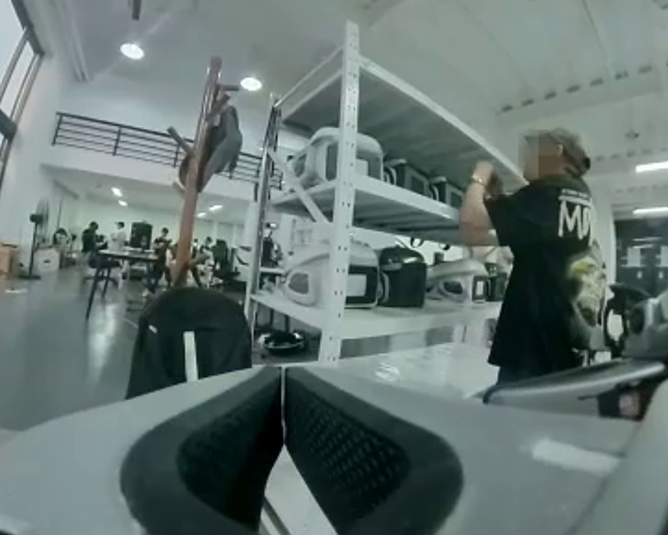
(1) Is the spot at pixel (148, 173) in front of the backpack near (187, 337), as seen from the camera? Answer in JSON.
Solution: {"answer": false}
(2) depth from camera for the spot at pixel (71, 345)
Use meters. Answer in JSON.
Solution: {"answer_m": 1.61}
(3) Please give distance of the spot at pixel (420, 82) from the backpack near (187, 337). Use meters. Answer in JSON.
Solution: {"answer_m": 2.80}
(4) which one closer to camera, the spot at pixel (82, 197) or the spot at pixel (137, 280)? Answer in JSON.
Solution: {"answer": "spot at pixel (137, 280)"}
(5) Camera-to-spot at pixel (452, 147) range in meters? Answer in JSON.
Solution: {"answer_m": 1.38}
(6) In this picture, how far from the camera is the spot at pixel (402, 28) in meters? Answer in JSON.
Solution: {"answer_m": 1.65}
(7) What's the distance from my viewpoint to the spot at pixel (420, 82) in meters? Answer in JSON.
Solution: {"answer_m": 2.28}
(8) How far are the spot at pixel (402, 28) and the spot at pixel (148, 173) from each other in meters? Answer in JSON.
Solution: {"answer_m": 5.74}
